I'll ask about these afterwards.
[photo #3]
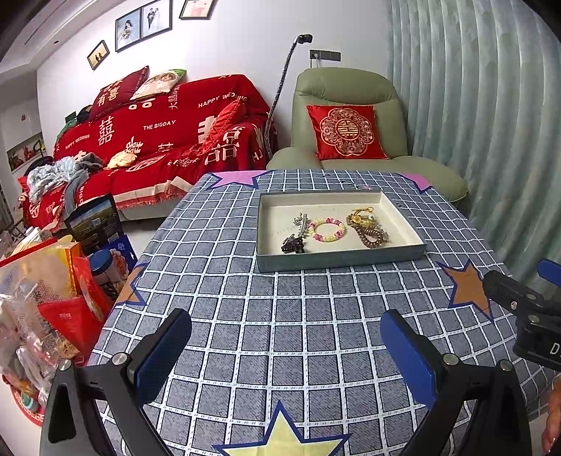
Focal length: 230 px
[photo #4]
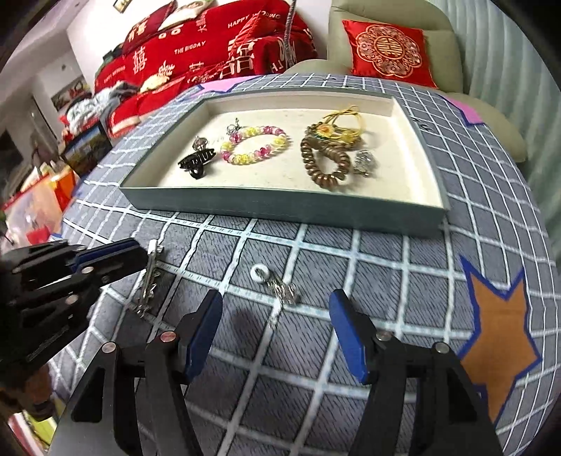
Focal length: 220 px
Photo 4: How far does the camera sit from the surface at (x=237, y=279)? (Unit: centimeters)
14.3 cm.
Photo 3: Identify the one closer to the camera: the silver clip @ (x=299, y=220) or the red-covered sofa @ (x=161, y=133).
The silver clip.
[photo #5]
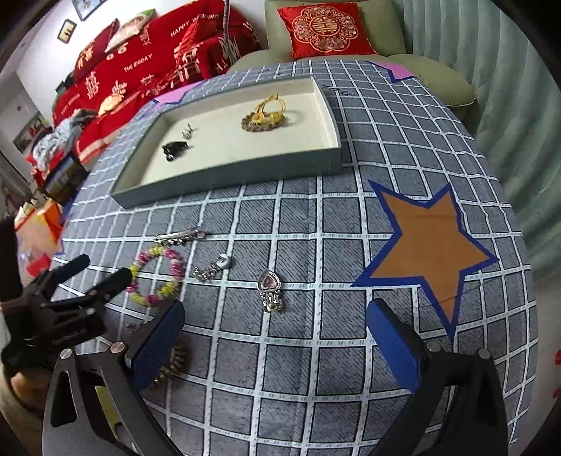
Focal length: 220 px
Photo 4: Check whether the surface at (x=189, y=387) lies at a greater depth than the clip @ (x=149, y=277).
No.
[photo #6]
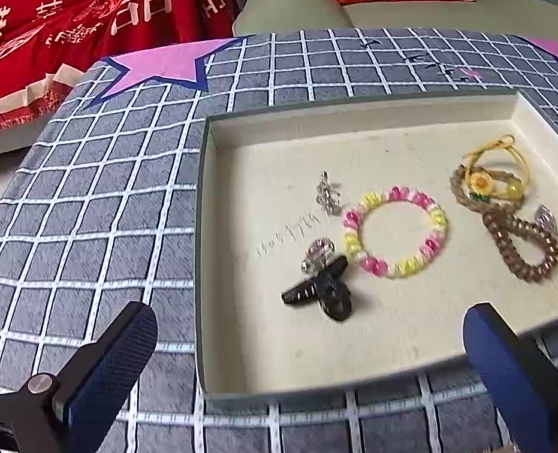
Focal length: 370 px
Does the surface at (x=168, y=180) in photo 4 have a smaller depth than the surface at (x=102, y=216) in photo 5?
Yes.
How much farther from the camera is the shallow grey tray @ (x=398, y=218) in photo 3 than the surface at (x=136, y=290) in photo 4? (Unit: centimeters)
28.2 cm.
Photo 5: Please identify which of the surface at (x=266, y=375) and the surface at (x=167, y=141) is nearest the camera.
The surface at (x=266, y=375).
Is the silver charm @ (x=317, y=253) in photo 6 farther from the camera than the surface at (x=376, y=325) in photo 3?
No.
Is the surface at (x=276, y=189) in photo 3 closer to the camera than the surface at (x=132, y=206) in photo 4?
No.
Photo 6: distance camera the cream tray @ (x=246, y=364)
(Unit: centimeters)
18.9 cm.
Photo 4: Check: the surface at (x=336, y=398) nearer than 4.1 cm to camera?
No.
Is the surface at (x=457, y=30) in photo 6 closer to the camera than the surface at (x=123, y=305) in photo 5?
No.
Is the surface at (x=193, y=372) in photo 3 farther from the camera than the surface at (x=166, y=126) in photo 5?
No.
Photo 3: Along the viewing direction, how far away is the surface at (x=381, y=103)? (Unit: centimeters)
125.4 cm.
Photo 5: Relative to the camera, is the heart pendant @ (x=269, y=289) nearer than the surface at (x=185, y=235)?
Yes.
